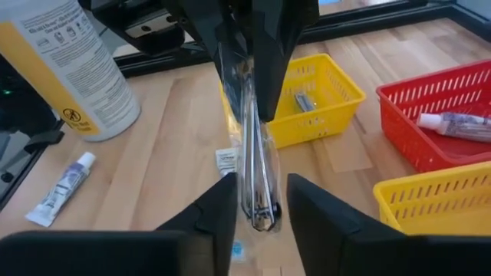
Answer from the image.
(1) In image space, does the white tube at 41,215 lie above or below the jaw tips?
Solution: In the picture, the white tube at 41,215 is below the jaw tips.
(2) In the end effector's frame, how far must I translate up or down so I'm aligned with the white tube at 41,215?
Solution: It's 0.14 m down.
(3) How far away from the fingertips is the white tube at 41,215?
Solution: I estimate 0.32 m.
